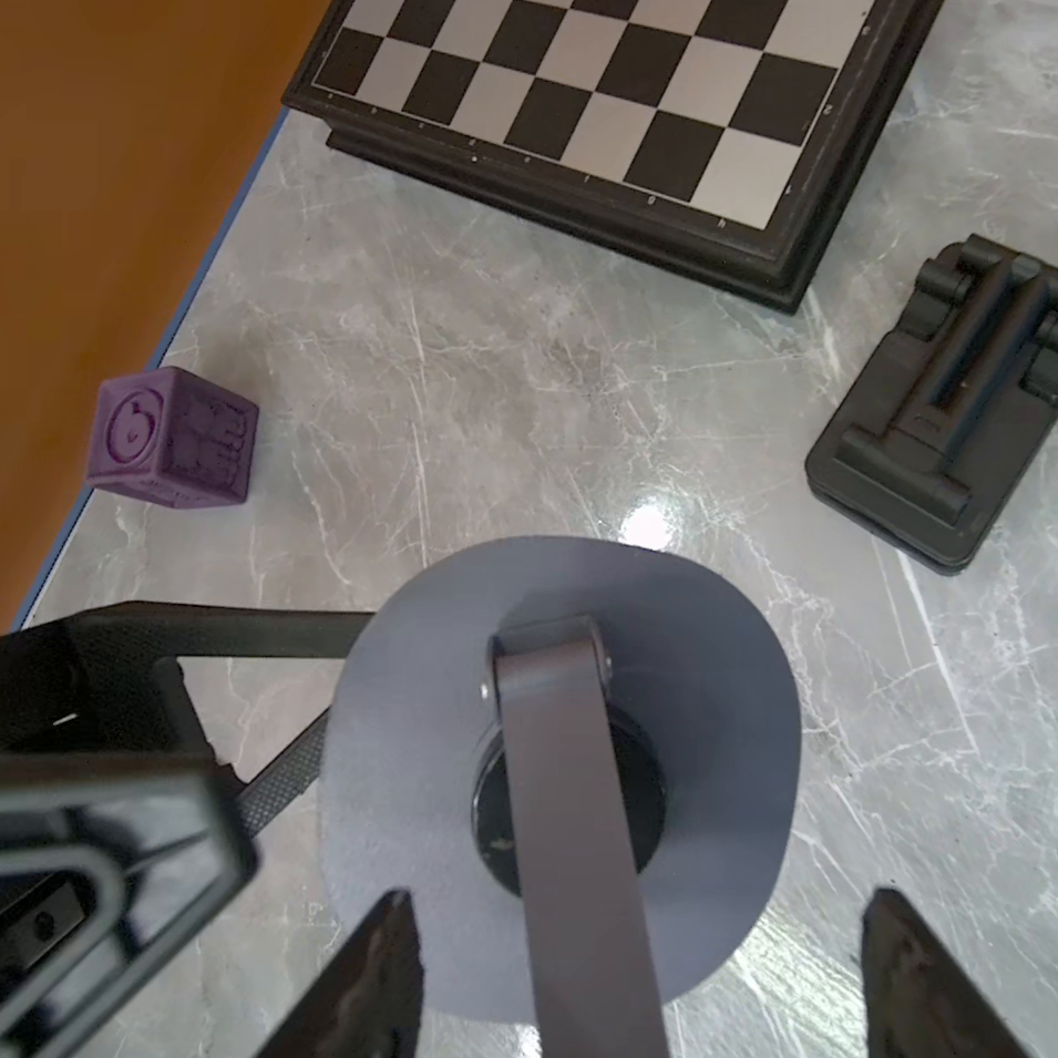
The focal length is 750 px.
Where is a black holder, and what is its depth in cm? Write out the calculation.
Pixel: (934, 434)
Edges: (875, 532), (1039, 260)
Apparent size = √((1039 − 875)² + (532 − 260)²) = 318 px
Actual size ≈ 11.1 cm
Depth = focal length × actual size / apparent size = 750 × 11.1 / 318 = 26.2 cm
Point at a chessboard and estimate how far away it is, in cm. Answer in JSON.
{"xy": [616, 52], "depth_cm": 34.8}
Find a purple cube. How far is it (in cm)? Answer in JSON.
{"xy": [173, 430], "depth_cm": 37.9}
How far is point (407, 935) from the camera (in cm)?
8.3
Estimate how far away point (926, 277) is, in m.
0.292
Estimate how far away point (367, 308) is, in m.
0.419
